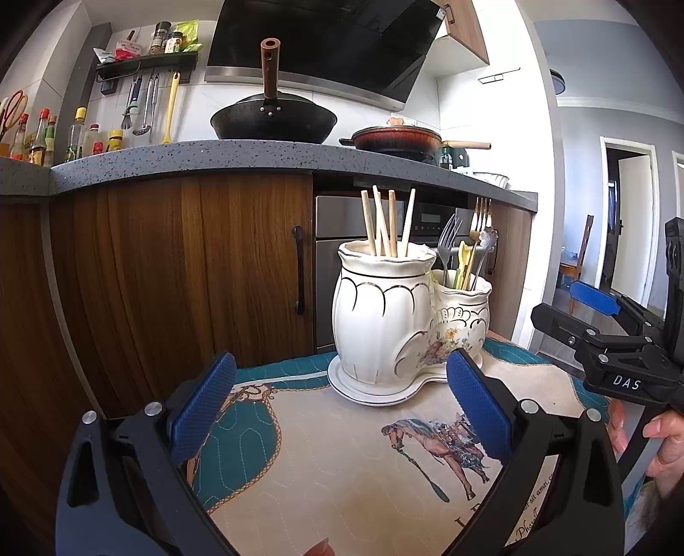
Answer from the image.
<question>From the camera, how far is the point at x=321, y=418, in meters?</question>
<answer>about 0.220 meters</answer>
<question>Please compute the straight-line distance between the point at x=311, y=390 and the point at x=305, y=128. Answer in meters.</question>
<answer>about 0.602 meters</answer>
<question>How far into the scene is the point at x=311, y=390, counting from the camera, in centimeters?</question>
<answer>about 26.0 centimeters</answer>
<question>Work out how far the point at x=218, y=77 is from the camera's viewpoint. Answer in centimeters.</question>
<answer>about 66.4 centimeters</answer>
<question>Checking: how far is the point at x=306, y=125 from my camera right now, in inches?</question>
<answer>about 22.8 inches</answer>
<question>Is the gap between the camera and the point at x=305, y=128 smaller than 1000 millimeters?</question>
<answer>yes</answer>
